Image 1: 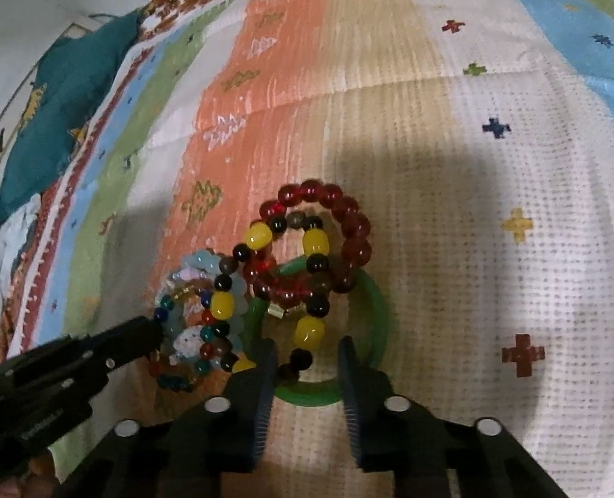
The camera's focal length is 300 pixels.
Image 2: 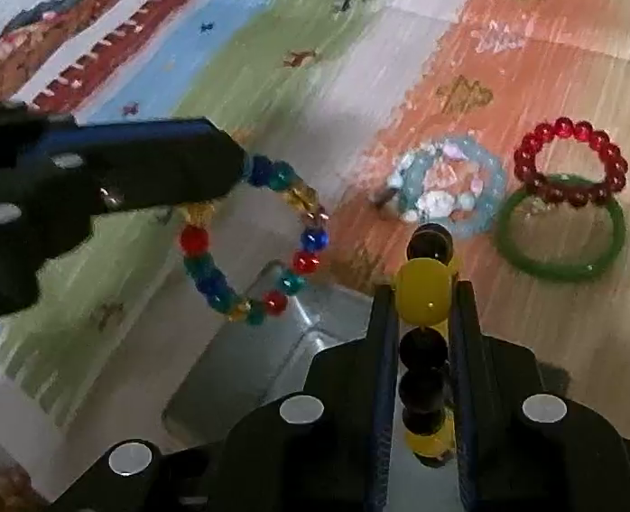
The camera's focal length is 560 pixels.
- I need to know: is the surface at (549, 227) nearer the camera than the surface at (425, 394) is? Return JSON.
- {"value": false}
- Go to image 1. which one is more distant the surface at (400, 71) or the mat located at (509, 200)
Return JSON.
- {"value": "surface at (400, 71)"}
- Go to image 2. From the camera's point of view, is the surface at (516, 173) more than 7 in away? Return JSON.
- {"value": true}
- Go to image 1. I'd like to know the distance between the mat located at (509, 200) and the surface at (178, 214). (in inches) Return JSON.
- {"value_in": 8}
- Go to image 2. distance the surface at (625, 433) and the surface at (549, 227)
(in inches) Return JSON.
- {"value_in": 5}
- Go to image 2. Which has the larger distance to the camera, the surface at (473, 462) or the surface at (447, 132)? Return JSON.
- {"value": "surface at (447, 132)"}
